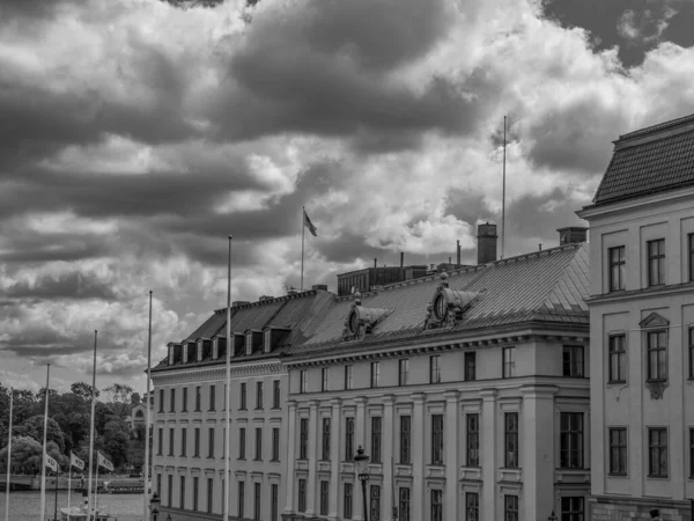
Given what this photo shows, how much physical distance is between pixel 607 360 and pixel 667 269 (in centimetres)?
492

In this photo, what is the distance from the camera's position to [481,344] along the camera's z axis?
63.5 meters

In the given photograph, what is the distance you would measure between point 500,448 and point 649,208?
15.4 m

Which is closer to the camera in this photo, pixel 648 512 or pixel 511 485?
pixel 648 512

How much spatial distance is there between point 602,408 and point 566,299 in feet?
29.5

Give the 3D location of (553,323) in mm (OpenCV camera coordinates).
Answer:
(9387, 2866, 59938)

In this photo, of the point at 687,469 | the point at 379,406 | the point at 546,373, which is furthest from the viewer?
the point at 379,406

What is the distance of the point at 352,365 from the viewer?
251ft

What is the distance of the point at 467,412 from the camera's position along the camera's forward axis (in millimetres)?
64812

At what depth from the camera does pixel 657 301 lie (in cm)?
5159

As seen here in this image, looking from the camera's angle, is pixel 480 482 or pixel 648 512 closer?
pixel 648 512

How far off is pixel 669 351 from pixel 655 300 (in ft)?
6.89

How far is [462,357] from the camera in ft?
214

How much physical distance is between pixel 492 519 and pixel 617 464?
10355mm

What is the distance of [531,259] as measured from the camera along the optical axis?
68125 millimetres

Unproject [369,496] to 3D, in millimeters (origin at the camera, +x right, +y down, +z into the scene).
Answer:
(1252, 13067, 73188)

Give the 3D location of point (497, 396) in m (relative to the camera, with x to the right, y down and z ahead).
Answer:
(7.15, 6.44, 62.44)

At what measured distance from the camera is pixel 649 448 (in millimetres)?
51375

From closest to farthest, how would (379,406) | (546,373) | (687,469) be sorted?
(687,469) < (546,373) < (379,406)

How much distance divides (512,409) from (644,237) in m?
12.4

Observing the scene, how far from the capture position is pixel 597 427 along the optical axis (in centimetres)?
5406

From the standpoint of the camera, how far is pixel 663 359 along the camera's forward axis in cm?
5144

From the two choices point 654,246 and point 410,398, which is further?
point 410,398
